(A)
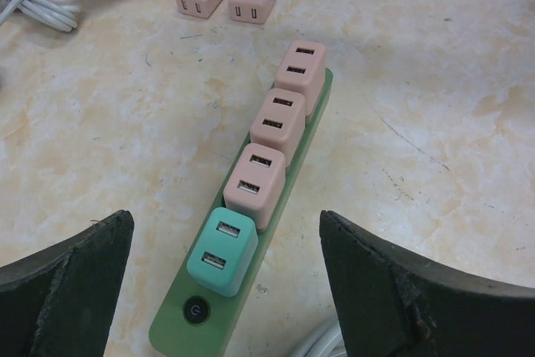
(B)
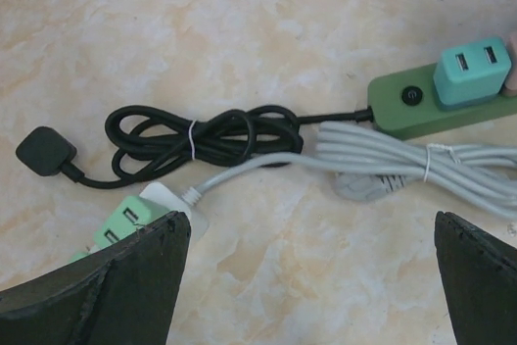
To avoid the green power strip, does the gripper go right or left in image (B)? Left
